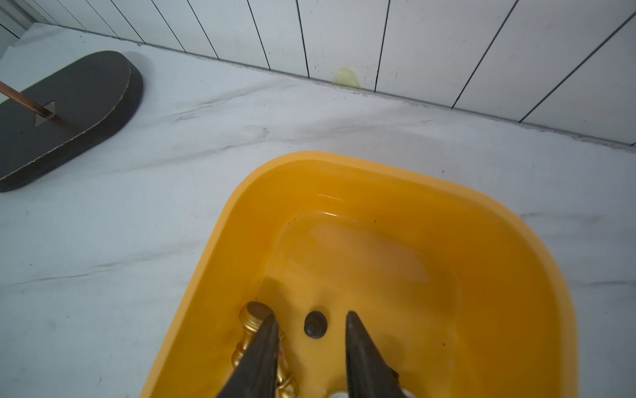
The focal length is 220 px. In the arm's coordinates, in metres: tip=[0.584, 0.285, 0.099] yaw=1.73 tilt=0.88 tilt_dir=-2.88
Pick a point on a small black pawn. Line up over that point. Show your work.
Small black pawn: at (315, 324)
Going straight down, the gripper lands at: (321, 317)
Offset right in the image ~ -0.005 m
Offset up in the image ~ -0.004 m
Image right, in the arm's axes = (cos(yaw), sin(yaw)) = (cos(1.73), sin(1.73)) = (-0.159, 0.987)
Image up, in the arm's axes = (-sin(yaw), cos(yaw)) = (-0.987, -0.159)
Move = offset right * image right + offset up * image up = -0.005 * (-0.159, 0.987) + (-0.004) * (-0.987, -0.159) = (0.005, -0.004) m
Target = tip + move = (0.584, 0.285) + (0.005, -0.004) = (0.589, 0.281) m
Length of the move = sqrt(0.005**2 + (-0.004)**2) = 0.006 m
Lined up to begin with (within 0.02 m)? 0.006 < 0.02, so yes
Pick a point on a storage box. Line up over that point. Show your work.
Storage box: at (378, 182)
Going straight down, the gripper lands at: (321, 317)
Offset right in the image ~ 0.037 m
Offset up in the image ~ 0.068 m
Image right, in the arm's axes = (cos(yaw), sin(yaw)) = (cos(1.73), sin(1.73)) = (-0.159, 0.987)
Image up, in the arm's axes = (-sin(yaw), cos(yaw)) = (-0.987, -0.159)
Move = offset right * image right + offset up * image up = 0.037 * (-0.159, 0.987) + 0.068 * (-0.987, -0.159) = (-0.073, 0.026) m
Target = tip + move = (0.584, 0.285) + (-0.073, 0.026) = (0.511, 0.311) m
Length of the move = sqrt((-0.073)**2 + 0.026**2) = 0.077 m
Lined up to begin with (within 0.02 m)? 0.077 >= 0.02, so no
